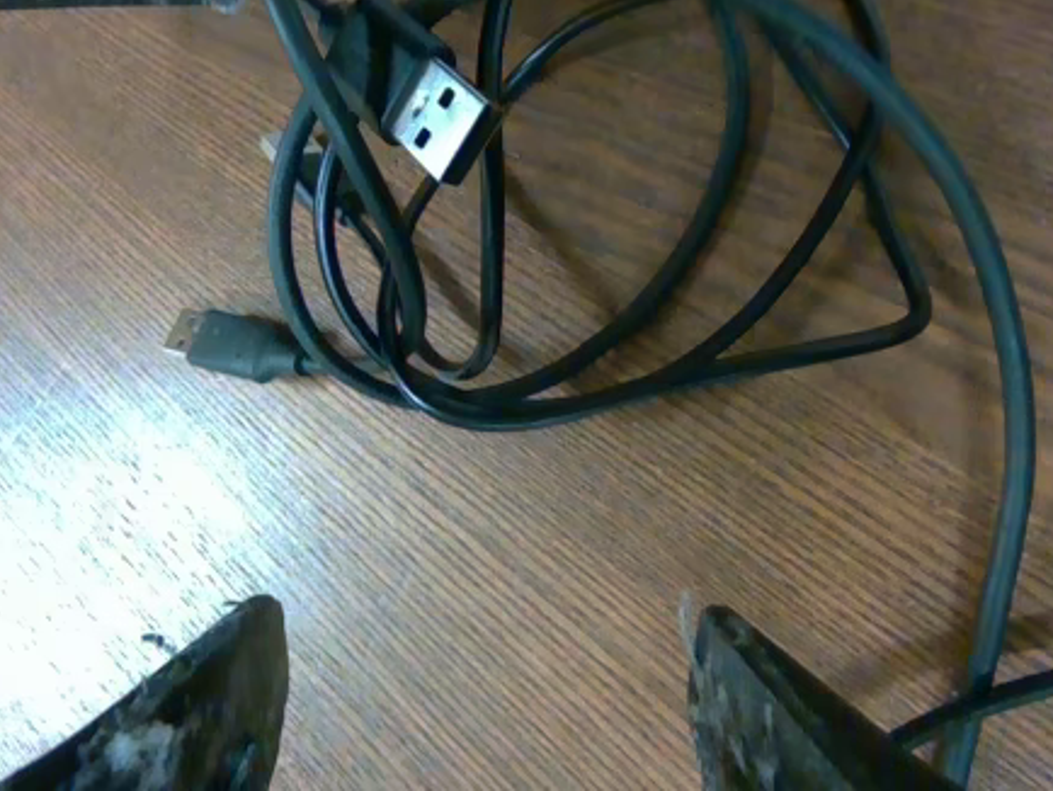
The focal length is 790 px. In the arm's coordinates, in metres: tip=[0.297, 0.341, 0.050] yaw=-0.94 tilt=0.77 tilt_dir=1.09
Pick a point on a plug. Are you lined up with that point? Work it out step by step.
Plug: at (229, 343)
Where the gripper would land, going straight down: (621, 609)
Gap right in the image: about -0.096 m
Gap up in the image: about 0.060 m
Image right, in the arm's axes = (cos(yaw), sin(yaw)) = (cos(-0.94), sin(-0.94)) = (0.590, -0.808)
Image up, in the arm's axes = (-sin(yaw), cos(yaw)) = (0.808, 0.590)
Move = gap right * image right + gap up * image up = -0.096 * (0.590, -0.808) + 0.060 * (0.808, 0.590) = (-0.008, 0.113) m
Goal = tip + move = (0.297, 0.341) + (-0.008, 0.113) = (0.289, 0.454) m
Length of the move = sqrt((-0.008)^2 + 0.113^2) = 0.113 m
Lined up (within 0.02 m)? 0.113 >= 0.02, so no
